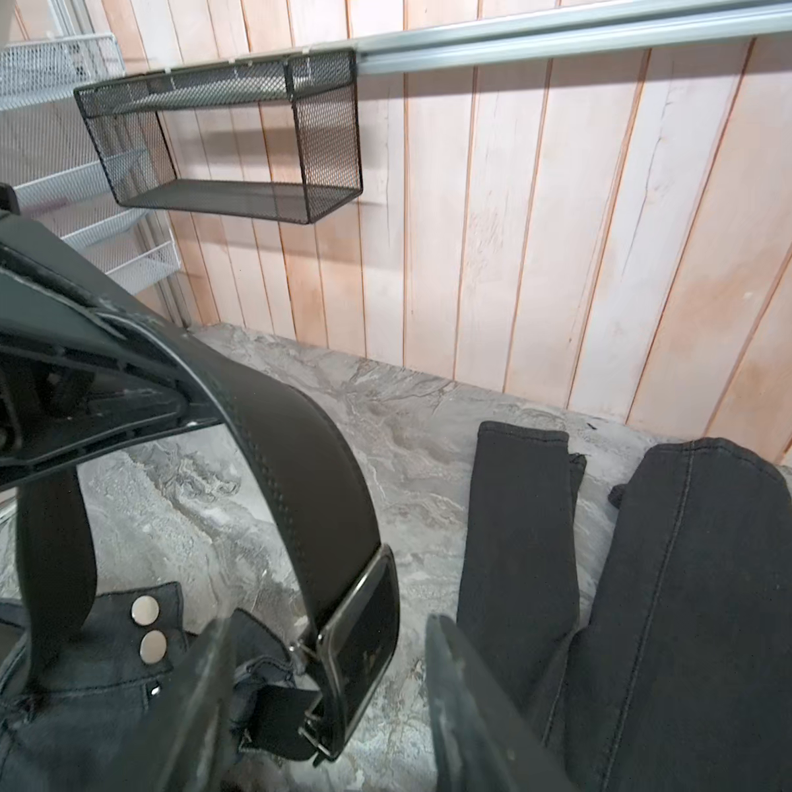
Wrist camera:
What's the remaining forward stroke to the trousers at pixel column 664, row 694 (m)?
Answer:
0.129
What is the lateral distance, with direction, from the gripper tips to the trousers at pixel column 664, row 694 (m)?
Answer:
right: 0.233
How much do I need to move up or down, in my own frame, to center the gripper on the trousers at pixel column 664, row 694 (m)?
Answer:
down: 0.231
